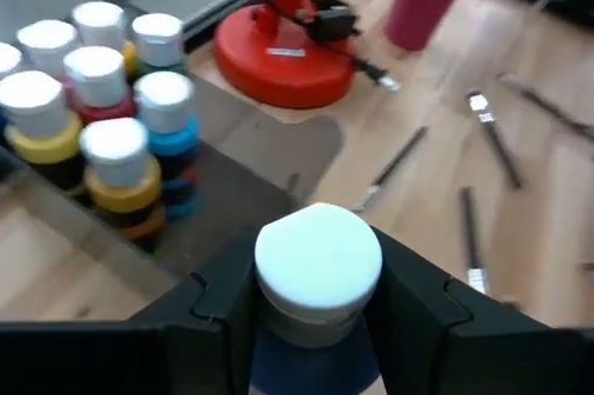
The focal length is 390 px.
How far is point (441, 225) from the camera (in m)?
0.304
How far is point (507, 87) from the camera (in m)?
0.447
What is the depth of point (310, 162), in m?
0.323
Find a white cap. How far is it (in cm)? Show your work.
Location: (157, 27)
Endpoints: (134, 42), (181, 38)
Span in the image = √((181 − 134)² + (42 − 38)²) = 47 px
Actual span ≈ 2.7 cm
Distance = focal length × actual span / span in the image = 390 × 2.7 / 47 = 22.4 cm
